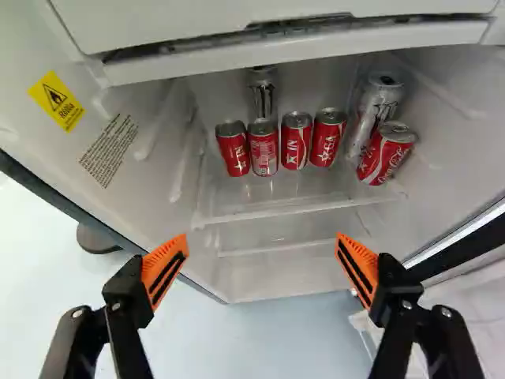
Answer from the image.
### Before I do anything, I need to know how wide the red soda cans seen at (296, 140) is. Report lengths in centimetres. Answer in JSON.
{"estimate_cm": 5.6}

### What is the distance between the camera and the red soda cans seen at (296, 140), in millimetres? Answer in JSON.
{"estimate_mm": 345}

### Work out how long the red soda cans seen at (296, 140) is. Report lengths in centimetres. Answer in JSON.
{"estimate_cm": 11.0}

